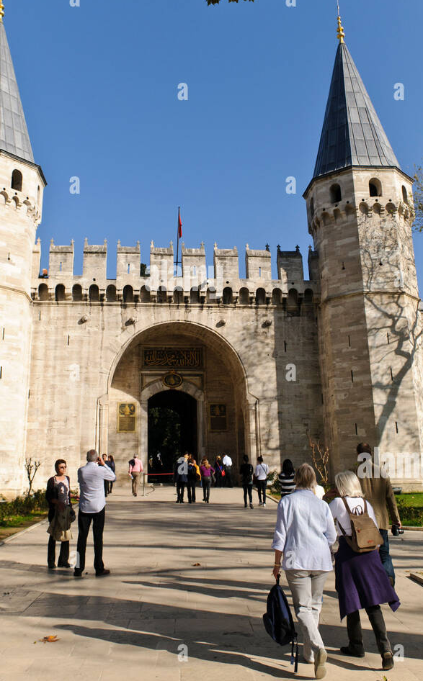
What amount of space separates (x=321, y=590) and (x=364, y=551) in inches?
20.4

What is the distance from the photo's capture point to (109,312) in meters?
22.2

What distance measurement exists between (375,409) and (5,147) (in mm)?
15293

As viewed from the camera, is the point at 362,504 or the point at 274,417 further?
the point at 274,417

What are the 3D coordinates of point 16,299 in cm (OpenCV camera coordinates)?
(-646, -136, 1986)

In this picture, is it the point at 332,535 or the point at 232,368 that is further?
the point at 232,368

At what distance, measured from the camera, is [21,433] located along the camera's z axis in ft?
64.1

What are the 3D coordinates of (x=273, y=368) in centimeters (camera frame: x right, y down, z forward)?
(228, 103, 2268)

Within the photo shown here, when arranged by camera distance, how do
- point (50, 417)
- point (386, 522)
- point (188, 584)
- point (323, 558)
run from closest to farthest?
point (323, 558)
point (386, 522)
point (188, 584)
point (50, 417)

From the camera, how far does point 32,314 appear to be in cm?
2155

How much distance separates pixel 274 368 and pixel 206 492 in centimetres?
638

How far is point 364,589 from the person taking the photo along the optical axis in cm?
468

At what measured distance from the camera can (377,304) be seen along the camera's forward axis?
68.6 ft

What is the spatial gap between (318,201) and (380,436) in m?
8.78

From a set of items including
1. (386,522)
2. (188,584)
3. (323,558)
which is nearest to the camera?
(323,558)

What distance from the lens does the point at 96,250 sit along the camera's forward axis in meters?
22.4

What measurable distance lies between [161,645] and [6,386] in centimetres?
1532

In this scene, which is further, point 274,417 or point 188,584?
point 274,417

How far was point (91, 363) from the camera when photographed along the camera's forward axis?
2157 cm

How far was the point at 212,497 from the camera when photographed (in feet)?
63.8

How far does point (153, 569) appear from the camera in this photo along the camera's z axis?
314 inches

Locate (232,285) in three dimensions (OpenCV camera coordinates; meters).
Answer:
(0.78, -2.10, 22.96)

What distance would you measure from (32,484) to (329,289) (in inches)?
482
